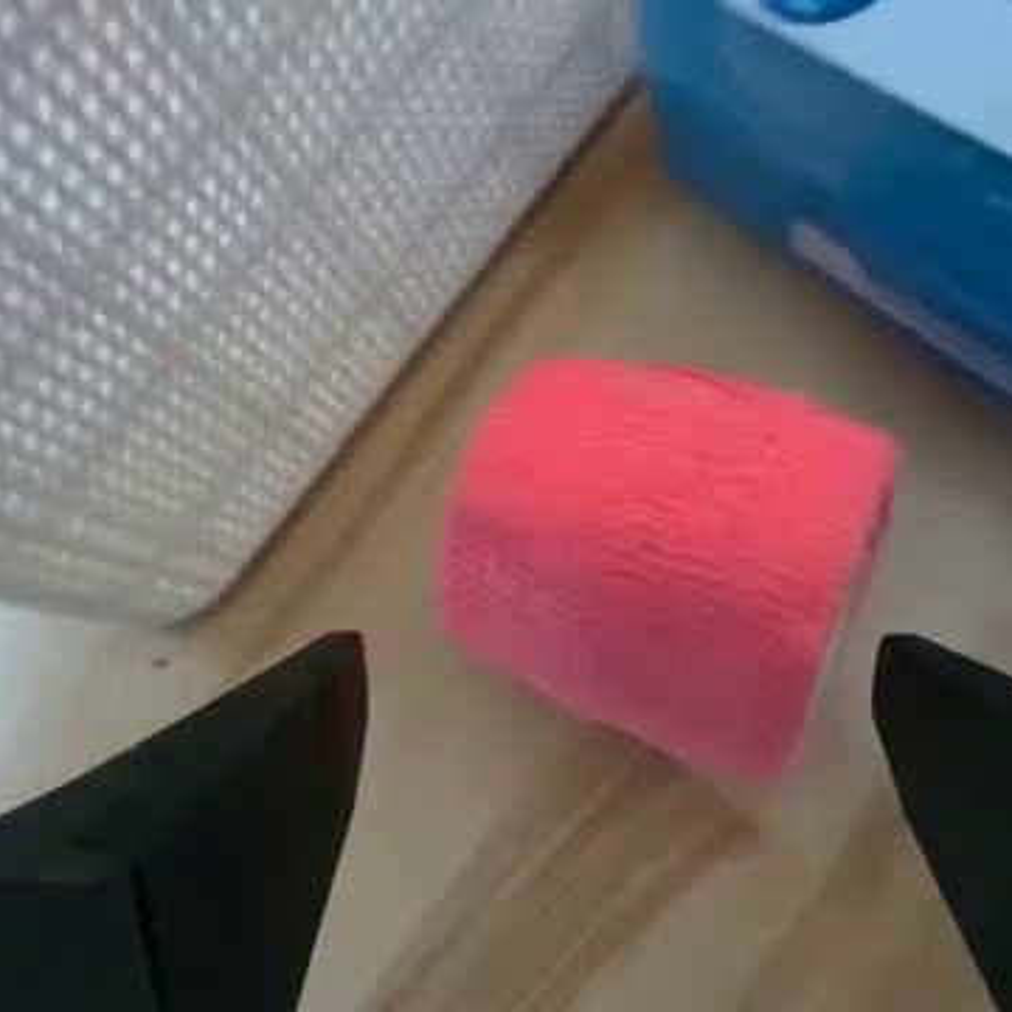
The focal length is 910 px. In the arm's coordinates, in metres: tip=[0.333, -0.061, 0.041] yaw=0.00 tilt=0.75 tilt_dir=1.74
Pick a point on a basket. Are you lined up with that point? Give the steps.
Basket: at (57, 282)
Where the gripper would land if it went straight down: (628, 677)
Error right in the picture ≈ -0.063 m
Error up in the picture ≈ 0.042 m
Picture right, in the arm's axes = (cos(yaw), sin(yaw)) = (cos(0.00), sin(0.00)) = (1.000, 0.000)
Picture up, in the arm's axes = (-sin(yaw), cos(yaw)) = (0.000, 1.000)
Move = error right × picture right + error up × picture up = -0.063 × (1.000, 0.000) + 0.042 × (0.000, 1.000) = (-0.063, 0.042) m
Target = tip + move = (0.333, -0.061) + (-0.063, 0.042) = (0.270, -0.019) m
Length of the move = √((-0.063)² + 0.042²) = 0.076 m
Lined up (within 0.02 m)? 0.076 ≥ 0.02, so no
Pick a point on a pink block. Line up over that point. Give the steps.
Pink block: at (662, 558)
Where the gripper would land if it went straight down: (628, 677)
Error right in the picture ≈ 0.005 m
Error up in the picture ≈ 0.012 m
Picture right, in the arm's axes = (cos(yaw), sin(yaw)) = (cos(0.00), sin(0.00)) = (1.000, 0.000)
Picture up, in the arm's axes = (-sin(yaw), cos(yaw)) = (0.000, 1.000)
Move = error right × picture right + error up × picture up = 0.005 × (1.000, 0.000) + 0.012 × (0.000, 1.000) = (0.005, 0.012) m
Target = tip + move = (0.333, -0.061) + (0.005, 0.012) = (0.338, -0.049) m
Length of the move = √(0.005² + 0.012²) = 0.013 m
Lined up before the move (within 0.02 m)? 0.013 < 0.02, so yes
